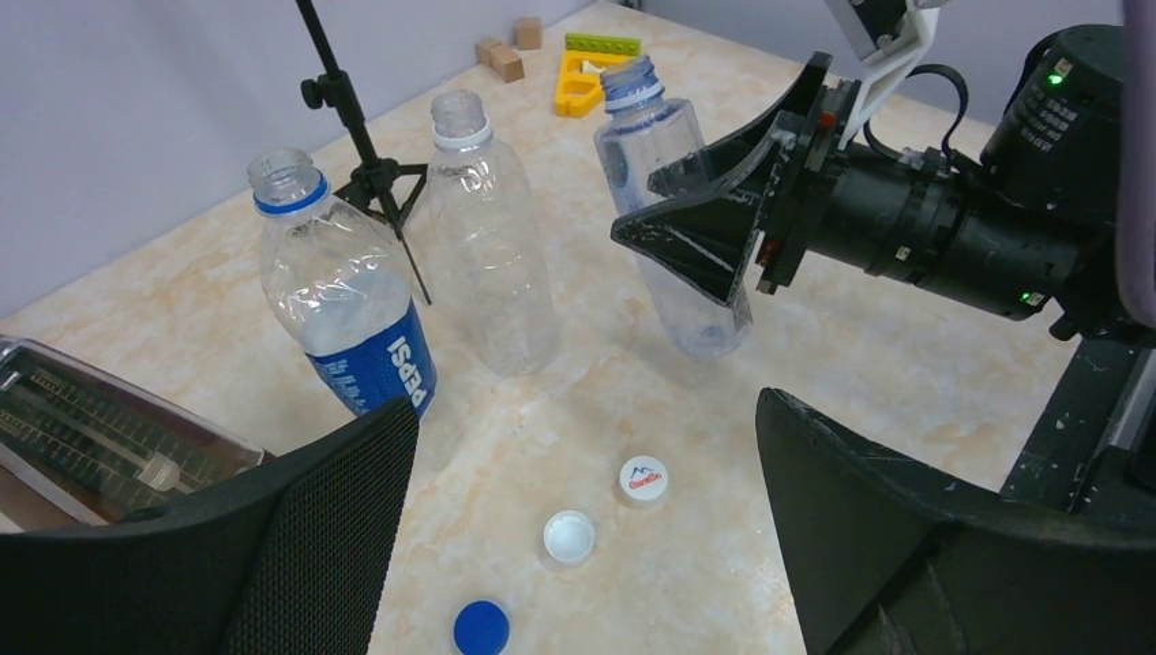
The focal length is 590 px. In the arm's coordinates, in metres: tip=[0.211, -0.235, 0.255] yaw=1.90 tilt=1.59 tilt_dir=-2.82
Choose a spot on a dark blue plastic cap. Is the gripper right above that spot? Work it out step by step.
Dark blue plastic cap: at (483, 624)
Going straight down, the gripper lands at: (622, 646)
Error right in the picture ≈ -0.078 m
Error up in the picture ≈ 0.010 m
Picture right, in the arm's axes = (cos(yaw), sin(yaw)) = (cos(1.90), sin(1.90)) = (-0.323, 0.946)
Picture up, in the arm's axes = (-sin(yaw), cos(yaw)) = (-0.946, -0.323)
Move = error right × picture right + error up × picture up = -0.078 × (-0.323, 0.946) + 0.010 × (-0.946, -0.323) = (0.016, -0.077) m
Goal = tip + move = (0.211, -0.235) + (0.016, -0.077) = (0.227, -0.312) m
Length of the move = √(0.016² + (-0.077)²) = 0.079 m
Lined up (within 0.02 m)? 0.079 ≥ 0.02, so no
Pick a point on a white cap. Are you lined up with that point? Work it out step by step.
White cap: at (644, 478)
Going straight down, the gripper lands at: (622, 646)
Error right in the picture ≈ 0.018 m
Error up in the picture ≈ 0.094 m
Picture right, in the arm's axes = (cos(yaw), sin(yaw)) = (cos(1.90), sin(1.90)) = (-0.323, 0.946)
Picture up, in the arm's axes = (-sin(yaw), cos(yaw)) = (-0.946, -0.323)
Move = error right × picture right + error up × picture up = 0.018 × (-0.323, 0.946) + 0.094 × (-0.946, -0.323) = (-0.095, -0.013) m
Goal = tip + move = (0.211, -0.235) + (-0.095, -0.013) = (0.116, -0.248) m
Length of the move = √((-0.095)² + (-0.013)²) = 0.096 m
Lined up (within 0.02 m)? 0.096 ≥ 0.02, so no
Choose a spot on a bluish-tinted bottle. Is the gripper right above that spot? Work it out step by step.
Bluish-tinted bottle: at (334, 279)
Going straight down, the gripper lands at: (622, 646)
Error right in the picture ≈ -0.122 m
Error up in the picture ≈ 0.113 m
Picture right, in the arm's axes = (cos(yaw), sin(yaw)) = (cos(1.90), sin(1.90)) = (-0.323, 0.946)
Picture up, in the arm's axes = (-sin(yaw), cos(yaw)) = (-0.946, -0.323)
Move = error right × picture right + error up × picture up = -0.122 × (-0.323, 0.946) + 0.113 × (-0.946, -0.323) = (-0.067, -0.152) m
Goal = tip + move = (0.211, -0.235) + (-0.067, -0.152) = (0.144, -0.387) m
Length of the move = √((-0.067)² + (-0.152)²) = 0.166 m
Lined up (within 0.02 m)? 0.166 ≥ 0.02, so no
